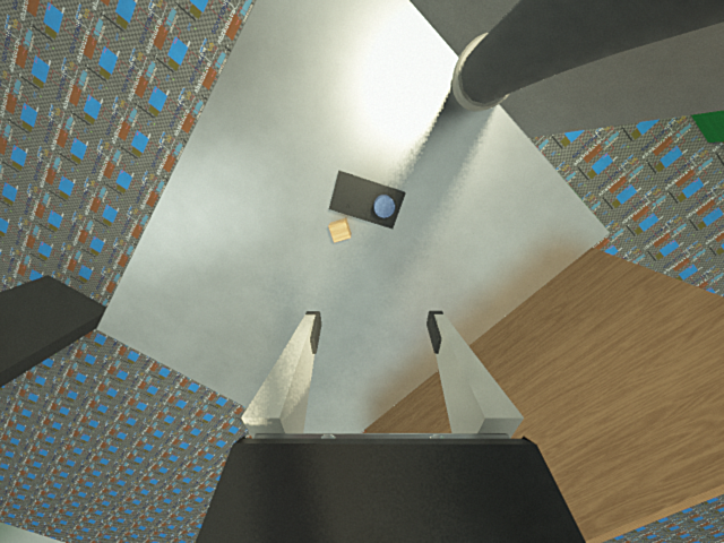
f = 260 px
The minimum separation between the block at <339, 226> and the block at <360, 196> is 0.4 in.
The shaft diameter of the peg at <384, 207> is 1.3 in.
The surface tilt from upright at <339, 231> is 89 deg.
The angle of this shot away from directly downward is 23 deg.
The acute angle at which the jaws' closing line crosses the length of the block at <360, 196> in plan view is 18 deg.
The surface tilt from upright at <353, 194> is 90 deg.
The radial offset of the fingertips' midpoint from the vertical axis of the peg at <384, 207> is 1.2 in.
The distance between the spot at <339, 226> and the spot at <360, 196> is 2.4 in.
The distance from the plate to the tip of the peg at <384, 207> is 1.1 in.
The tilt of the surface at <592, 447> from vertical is 0 deg.
